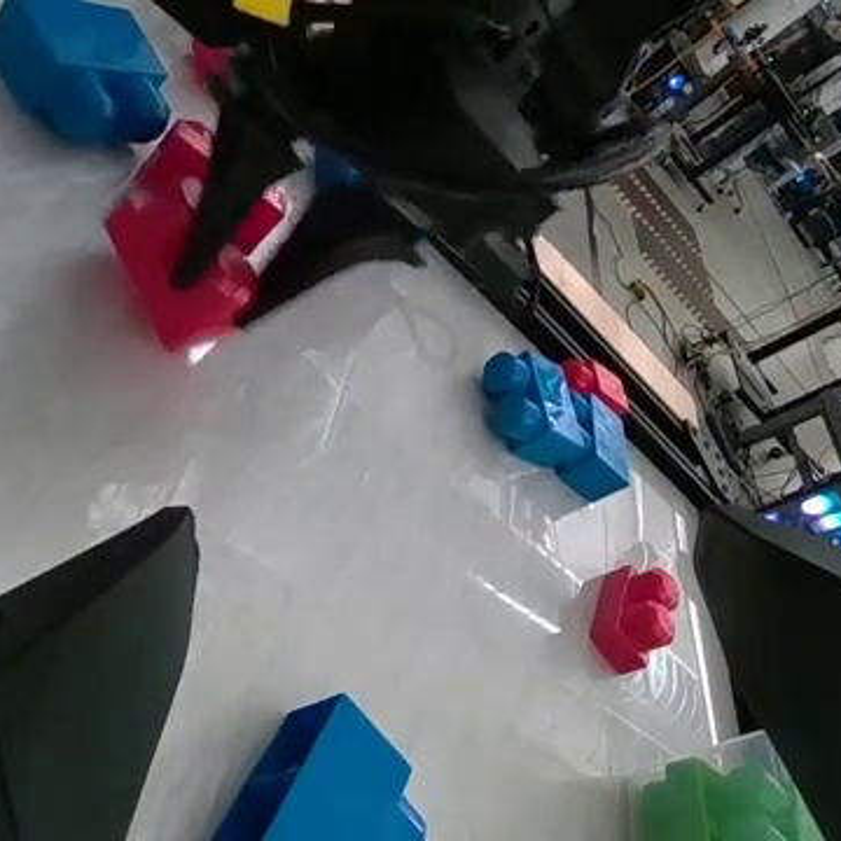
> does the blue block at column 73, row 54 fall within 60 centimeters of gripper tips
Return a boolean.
true
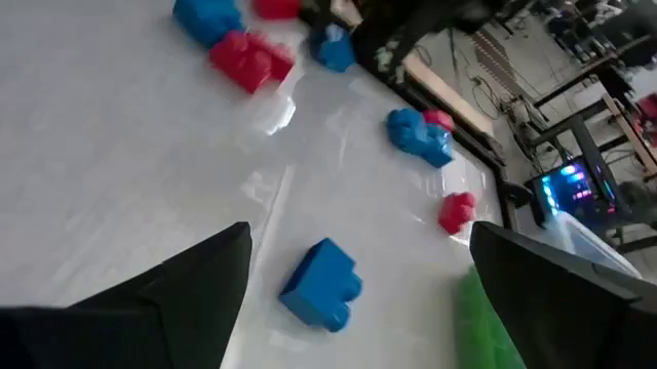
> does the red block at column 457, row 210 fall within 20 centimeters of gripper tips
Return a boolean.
false
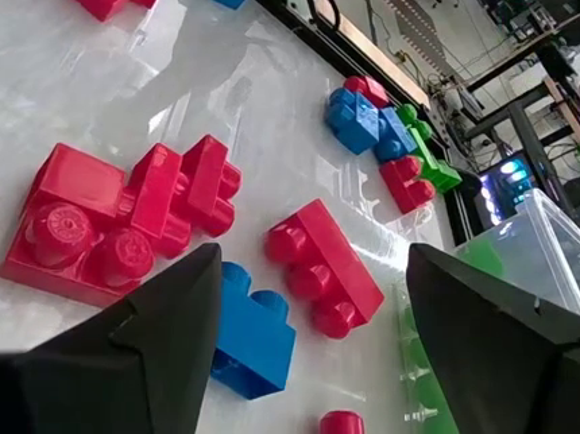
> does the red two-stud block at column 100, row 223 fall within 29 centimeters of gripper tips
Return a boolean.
true
